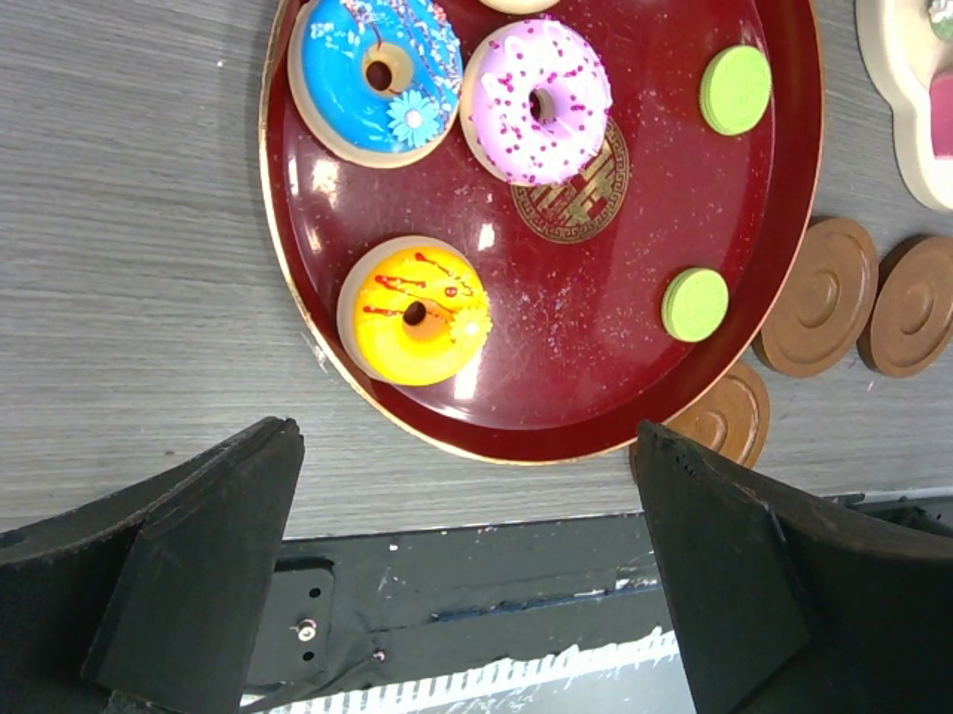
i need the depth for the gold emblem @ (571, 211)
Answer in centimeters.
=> 30.1
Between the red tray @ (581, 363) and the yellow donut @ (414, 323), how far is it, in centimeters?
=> 10.7
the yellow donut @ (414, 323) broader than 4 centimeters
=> Yes
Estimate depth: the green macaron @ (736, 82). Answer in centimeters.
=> 30.9
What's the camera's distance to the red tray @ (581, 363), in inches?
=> 13.1
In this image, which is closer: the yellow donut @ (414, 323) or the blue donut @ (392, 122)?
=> blue donut
